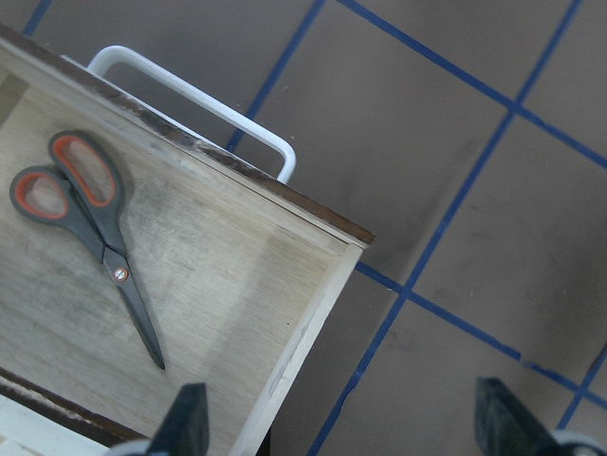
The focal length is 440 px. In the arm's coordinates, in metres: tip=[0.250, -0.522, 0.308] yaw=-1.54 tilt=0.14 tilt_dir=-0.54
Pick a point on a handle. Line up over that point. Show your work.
Handle: at (110, 56)
Spot straight below the gripper: (306, 311)
Offset right in the image ≈ -0.139 m
Offset up in the image ≈ 0.188 m
Image right, in the arm's axes = (cos(yaw), sin(yaw)) = (cos(-1.54), sin(-1.54)) = (0.031, -1.000)
Image up, in the arm's axes = (-sin(yaw), cos(yaw)) = (1.000, 0.031)
Move = offset right * image right + offset up * image up = -0.139 * (0.031, -1.000) + 0.188 * (1.000, 0.031) = (0.184, 0.145) m
New position = tip + move = (0.250, -0.522) + (0.184, 0.145) = (0.434, -0.377) m
Length of the move = sqrt(0.184^2 + 0.145^2) = 0.234 m
Lined up before moving (within 0.02 m)? 0.234 >= 0.02, so no
